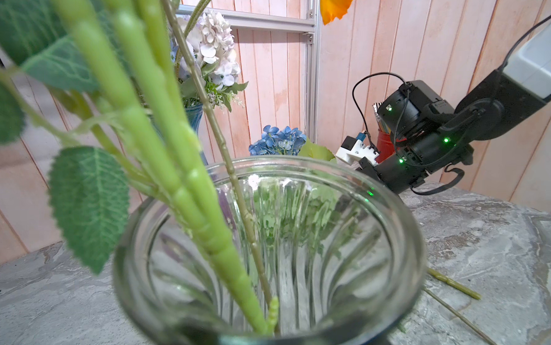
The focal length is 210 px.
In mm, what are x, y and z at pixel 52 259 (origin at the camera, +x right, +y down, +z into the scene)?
(-391, 143, 353)

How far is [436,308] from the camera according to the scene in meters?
0.251

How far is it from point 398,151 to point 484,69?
1.031 feet

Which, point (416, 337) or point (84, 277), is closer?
point (416, 337)

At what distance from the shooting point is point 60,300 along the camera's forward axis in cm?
28.3

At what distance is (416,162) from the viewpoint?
30.7 cm

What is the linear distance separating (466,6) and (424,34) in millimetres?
75

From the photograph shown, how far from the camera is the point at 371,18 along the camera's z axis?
0.582 meters

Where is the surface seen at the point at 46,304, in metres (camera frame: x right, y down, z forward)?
(-0.321, 0.173, 0.279)

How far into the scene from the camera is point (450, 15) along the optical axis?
1.536 feet

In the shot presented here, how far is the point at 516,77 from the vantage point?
220mm

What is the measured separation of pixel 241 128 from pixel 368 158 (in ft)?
1.280

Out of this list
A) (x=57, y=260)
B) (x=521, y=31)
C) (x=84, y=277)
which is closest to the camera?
(x=84, y=277)

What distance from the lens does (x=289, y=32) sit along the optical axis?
2.210 ft

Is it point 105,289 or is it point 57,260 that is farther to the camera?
point 57,260

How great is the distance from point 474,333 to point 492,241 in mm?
187

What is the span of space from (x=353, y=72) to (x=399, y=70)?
128mm

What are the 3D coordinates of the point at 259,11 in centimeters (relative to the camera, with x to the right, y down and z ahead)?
(-4.5, -41.0, 59.0)

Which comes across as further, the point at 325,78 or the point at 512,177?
the point at 325,78

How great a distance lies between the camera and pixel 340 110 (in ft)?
2.361

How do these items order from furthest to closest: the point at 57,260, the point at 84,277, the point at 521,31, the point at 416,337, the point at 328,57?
the point at 328,57 > the point at 521,31 > the point at 57,260 > the point at 84,277 > the point at 416,337

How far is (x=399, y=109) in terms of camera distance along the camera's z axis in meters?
0.320

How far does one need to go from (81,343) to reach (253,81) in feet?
2.025
